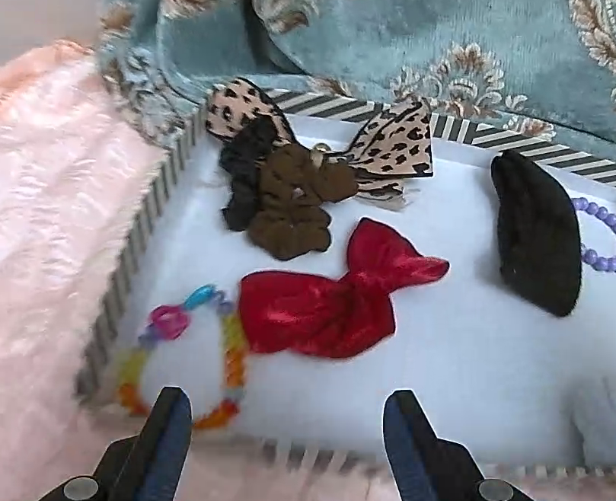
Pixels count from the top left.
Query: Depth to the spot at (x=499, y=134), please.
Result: Around 29.9 cm
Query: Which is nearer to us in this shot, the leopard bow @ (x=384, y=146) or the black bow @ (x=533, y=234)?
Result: The black bow
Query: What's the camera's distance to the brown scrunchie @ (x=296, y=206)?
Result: Around 25.5 cm
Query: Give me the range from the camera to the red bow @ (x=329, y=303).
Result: Around 21.2 cm
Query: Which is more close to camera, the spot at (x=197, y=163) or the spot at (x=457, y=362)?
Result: The spot at (x=457, y=362)
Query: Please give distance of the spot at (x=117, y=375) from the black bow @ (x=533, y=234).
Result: Around 22.9 cm
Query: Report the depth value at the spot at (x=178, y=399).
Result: Around 10.5 cm
